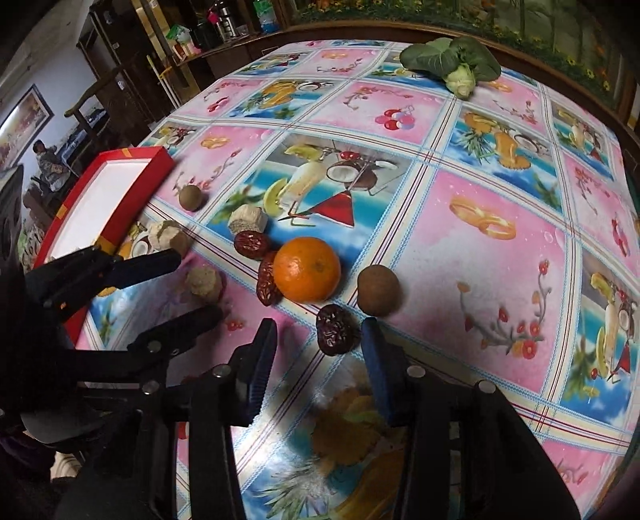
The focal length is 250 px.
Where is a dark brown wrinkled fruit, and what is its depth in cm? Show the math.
Position in the image: (334, 324)
Edge pixels: (333, 304), (339, 354)
Size in the image = √((339 - 333)² + (354 - 304)²) = 50 px
True size ≈ 2.5 cm
Depth = focal length × true size / size in the image = 250 × 2.5 / 50 = 12.5 cm
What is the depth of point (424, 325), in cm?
12.0
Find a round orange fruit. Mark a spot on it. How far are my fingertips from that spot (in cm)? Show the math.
Where the fingertips would meet: pixel (319, 331), depth ≈ 12.9 cm
Round orange fruit: pixel (305, 264), depth ≈ 11.7 cm
Forward = object depth - fingertip depth = 11.7 - 12.9 = -1.2 cm
Right of the fingertips ≈ -0.7 cm
Down from the fingertips ≈ -3.6 cm
Distance = √(forward² + right² + down²) = √((-1.2)² + (-0.7)² + (-3.6)²) = 3.9 cm
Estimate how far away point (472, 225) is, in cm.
14.0
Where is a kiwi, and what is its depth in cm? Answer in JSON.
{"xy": [379, 286], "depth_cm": 11.4}
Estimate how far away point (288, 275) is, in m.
0.118
